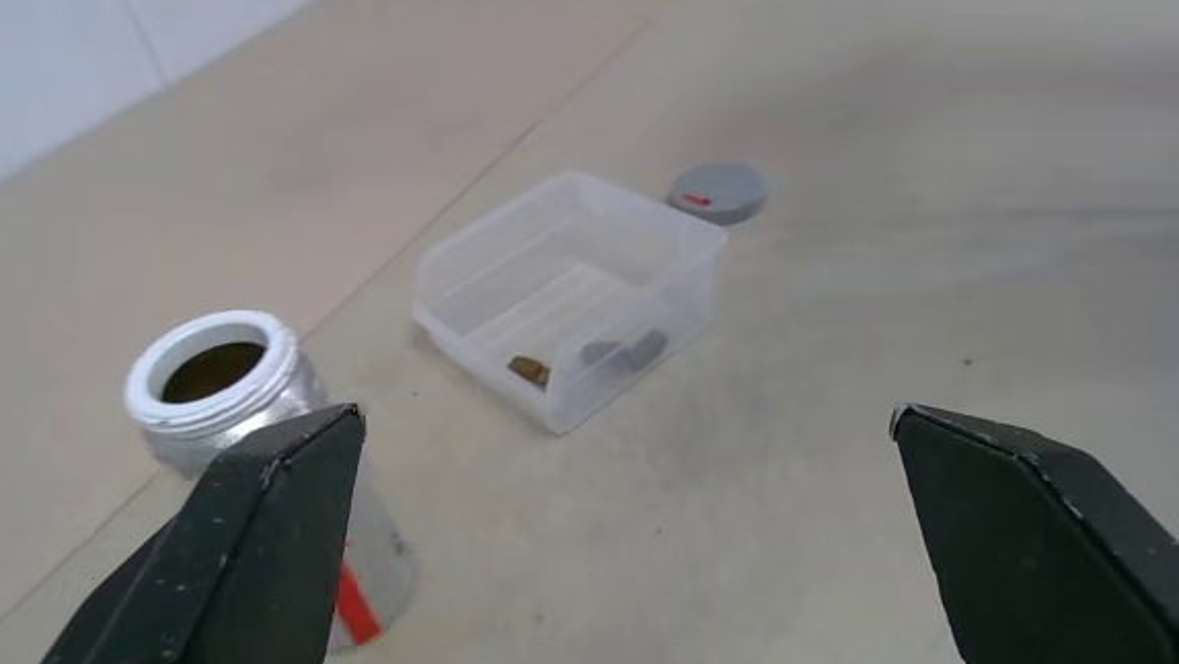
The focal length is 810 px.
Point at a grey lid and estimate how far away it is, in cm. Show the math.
Pixel: (719, 192)
Edges: (668, 194), (765, 194)
Span in pixels = 765 − 668 = 97 px
True span ≈ 4.8 cm
Depth = focal length × true span ÷ span in pixels = 810 × 4.8 ÷ 97 = 40.1 cm
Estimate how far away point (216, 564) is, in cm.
6.4
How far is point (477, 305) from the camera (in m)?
0.38
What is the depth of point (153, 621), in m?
0.06
